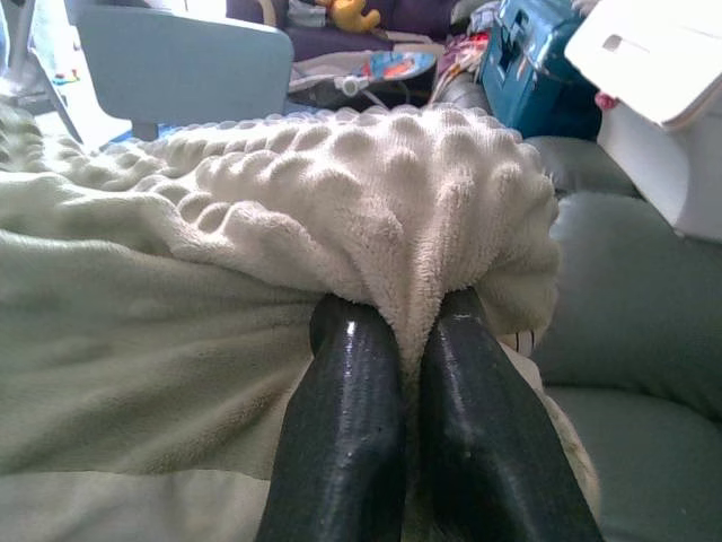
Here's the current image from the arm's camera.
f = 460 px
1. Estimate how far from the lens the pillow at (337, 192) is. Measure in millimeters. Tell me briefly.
The pillow at (337, 192) sits 90 millimeters from the camera.
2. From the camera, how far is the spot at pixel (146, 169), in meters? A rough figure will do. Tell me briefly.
From the lens, the spot at pixel (146, 169) is about 0.15 meters away.
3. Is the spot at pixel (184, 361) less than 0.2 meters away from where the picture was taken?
Yes
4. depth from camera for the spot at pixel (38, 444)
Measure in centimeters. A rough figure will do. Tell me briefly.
The depth of the spot at pixel (38, 444) is 9 centimeters.
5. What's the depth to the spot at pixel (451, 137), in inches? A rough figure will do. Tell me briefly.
The range from the camera to the spot at pixel (451, 137) is 4 inches.
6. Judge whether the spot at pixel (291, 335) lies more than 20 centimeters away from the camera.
No
